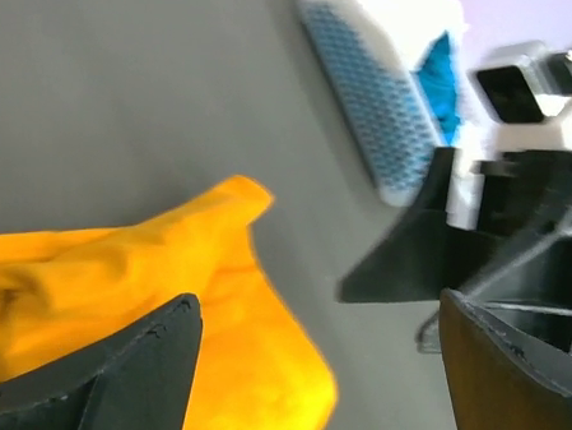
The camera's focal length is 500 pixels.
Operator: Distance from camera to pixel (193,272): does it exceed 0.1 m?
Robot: yes
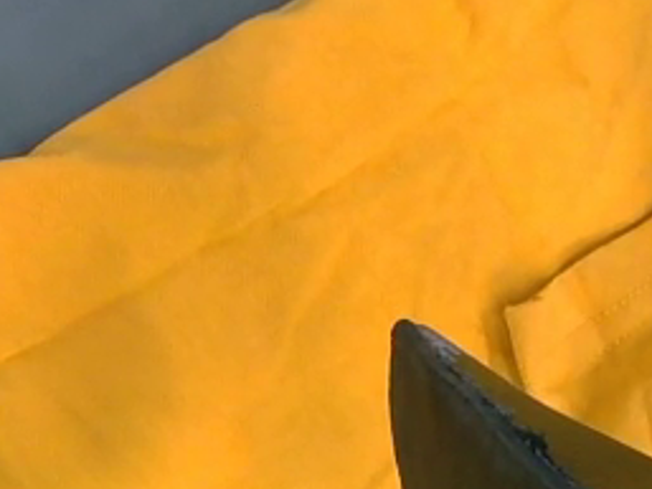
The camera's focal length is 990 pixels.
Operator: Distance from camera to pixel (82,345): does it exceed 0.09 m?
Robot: yes
